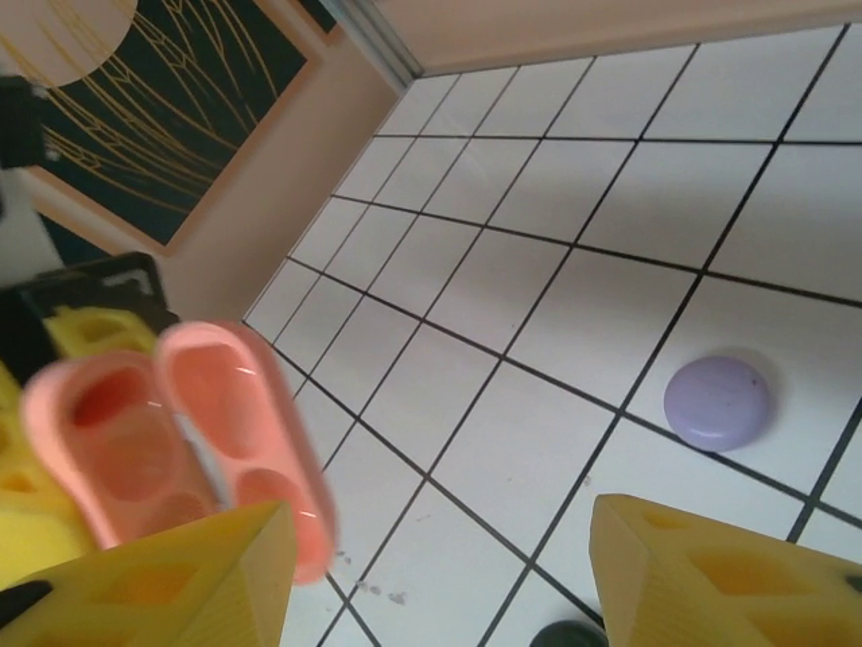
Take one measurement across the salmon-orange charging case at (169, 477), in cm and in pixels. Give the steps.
Physical size: about 4.3 cm
Edges: (80, 507), (304, 432)
Apparent size = sqrt((304 - 80)^2 + (507 - 432)^2) = 236 px
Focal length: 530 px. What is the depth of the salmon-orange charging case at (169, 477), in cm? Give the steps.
Depth = focal length * physical size / apparent size = 530 * 4.3 / 236 = 9.7 cm
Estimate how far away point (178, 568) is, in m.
0.070
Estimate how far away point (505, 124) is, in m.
0.532
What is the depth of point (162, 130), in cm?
62.9
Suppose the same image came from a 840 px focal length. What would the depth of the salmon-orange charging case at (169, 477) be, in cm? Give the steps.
Depth = focal length * physical size / apparent size = 840 * 4.3 / 236 = 15.3 cm
